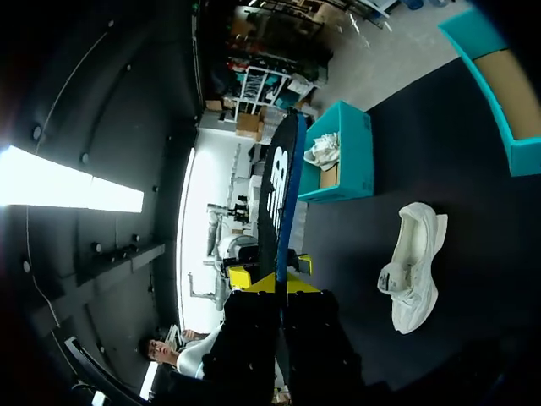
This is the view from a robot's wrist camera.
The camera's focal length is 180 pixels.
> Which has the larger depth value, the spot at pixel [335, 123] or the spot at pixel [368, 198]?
spot at pixel [335, 123]
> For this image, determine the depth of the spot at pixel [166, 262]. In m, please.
3.99
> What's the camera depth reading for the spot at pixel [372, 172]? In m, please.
0.50
